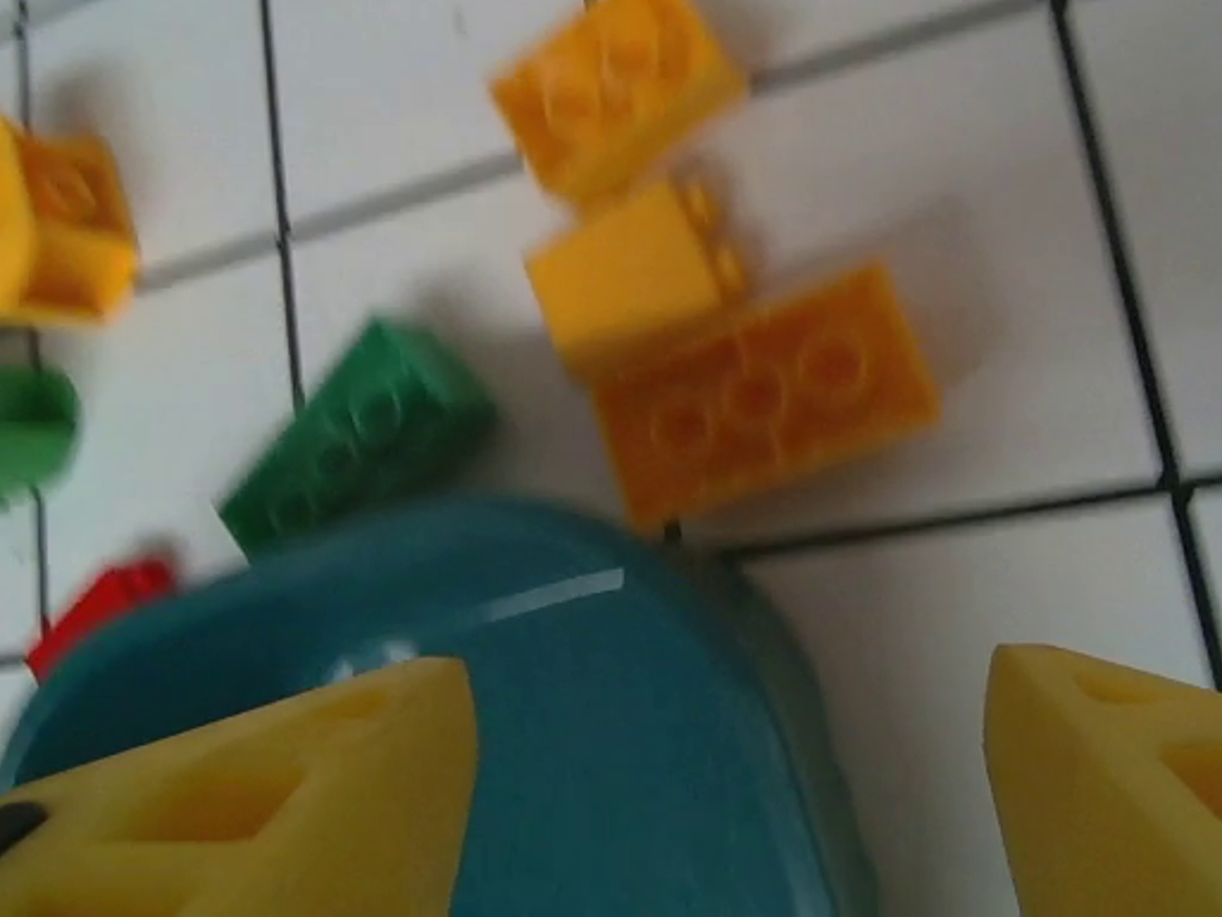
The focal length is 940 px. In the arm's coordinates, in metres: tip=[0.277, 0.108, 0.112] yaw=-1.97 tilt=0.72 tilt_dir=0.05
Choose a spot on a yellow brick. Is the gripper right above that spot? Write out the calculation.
Yellow brick: at (627, 279)
Going straight down, the gripper lands at: (905, 610)
Gap right in the image: about -0.051 m
Gap up in the image: about 0.069 m
Image right, in the arm's axes = (cos(yaw), sin(yaw)) = (cos(-1.97), sin(-1.97)) = (-0.389, -0.921)
Image up, in the arm's axes = (-sin(yaw), cos(yaw)) = (0.921, -0.389)
Move = gap right * image right + gap up * image up = -0.051 * (-0.389, -0.921) + 0.069 * (0.921, -0.389) = (0.083, 0.020) m
New position = tip + move = (0.277, 0.108) + (0.083, 0.020) = (0.360, 0.128) m
Length of the move = sqrt(0.083^2 + 0.020^2) = 0.085 m
Lined up (within 0.02 m)? 0.085 >= 0.02, so no
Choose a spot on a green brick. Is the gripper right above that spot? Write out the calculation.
Green brick: at (401, 415)
Going straight down, the gripper lands at: (905, 610)
Gap right in the image: about -0.103 m
Gap up in the image: about 0.042 m
Image right, in the arm's axes = (cos(yaw), sin(yaw)) = (cos(-1.97), sin(-1.97)) = (-0.389, -0.921)
Image up, in the arm's axes = (-sin(yaw), cos(yaw)) = (0.921, -0.389)
Move = gap right * image right + gap up * image up = -0.103 * (-0.389, -0.921) + 0.042 * (0.921, -0.389) = (0.079, 0.079) m
New position = tip + move = (0.277, 0.108) + (0.079, 0.079) = (0.356, 0.187) m
Length of the move = sqrt(0.079^2 + 0.079^2) = 0.112 m
Lined up (within 0.02 m)? 0.112 >= 0.02, so no
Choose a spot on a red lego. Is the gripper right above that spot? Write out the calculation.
Red lego: at (136, 582)
Going straight down, the gripper lands at: (905, 610)
Gap right in the image: about -0.196 m
Gap up in the image: about 0.005 m
Image right, in the arm's axes = (cos(yaw), sin(yaw)) = (cos(-1.97), sin(-1.97)) = (-0.389, -0.921)
Image up, in the arm's axes = (-sin(yaw), cos(yaw)) = (0.921, -0.389)
Move = gap right * image right + gap up * image up = -0.196 * (-0.389, -0.921) + 0.005 * (0.921, -0.389) = (0.081, 0.179) m
New position = tip + move = (0.277, 0.108) + (0.081, 0.179) = (0.358, 0.287) m
Length of the move = sqrt(0.081^2 + 0.179^2) = 0.196 m
Lined up (within 0.02 m)? 0.196 >= 0.02, so no
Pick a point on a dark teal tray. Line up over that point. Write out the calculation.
Dark teal tray: at (661, 775)
Going straight down, the gripper lands at: (905, 610)
Gap right in the image: about -0.054 m
Gap up in the image: about -0.035 m
Image right, in the arm's axes = (cos(yaw), sin(yaw)) = (cos(-1.97), sin(-1.97)) = (-0.389, -0.921)
Image up, in the arm's axes = (-sin(yaw), cos(yaw)) = (0.921, -0.389)
Move = gap right * image right + gap up * image up = -0.054 * (-0.389, -0.921) + (-0.035) * (0.921, -0.389) = (-0.011, 0.063) m
New position = tip + move = (0.277, 0.108) + (-0.011, 0.063) = (0.266, 0.171) m
Length of the move = sqrt((-0.011)^2 + 0.063^2) = 0.064 m
Already lined up (within 0.02 m)? 0.064 >= 0.02, so no
